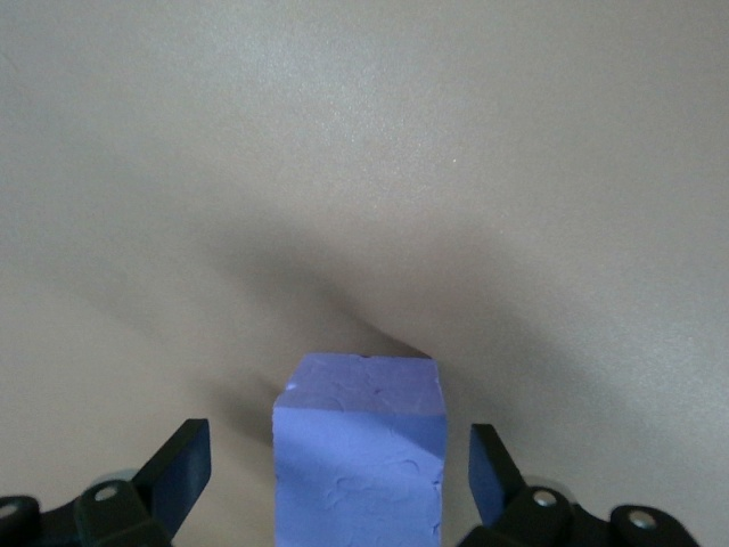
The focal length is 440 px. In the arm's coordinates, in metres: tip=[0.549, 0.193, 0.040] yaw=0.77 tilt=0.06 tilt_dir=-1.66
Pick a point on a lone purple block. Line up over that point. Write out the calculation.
Lone purple block: at (361, 457)
Spot straight below the gripper: (340, 445)
Error right in the image: about 0.008 m
Error up in the image: about 0.002 m
Image right, in the arm's axes = (cos(yaw), sin(yaw)) = (cos(0.77), sin(0.77)) = (0.718, 0.696)
Image up, in the arm's axes = (-sin(yaw), cos(yaw)) = (-0.696, 0.718)
Move = error right * image right + error up * image up = 0.008 * (0.718, 0.696) + 0.002 * (-0.696, 0.718) = (0.004, 0.007) m
New position = tip + move = (0.549, 0.193) + (0.004, 0.007) = (0.553, 0.200) m
Distance to move = sqrt(0.004^2 + 0.007^2) = 0.008 m
Already lined up (within 0.02 m)? 0.008 < 0.02, so yes
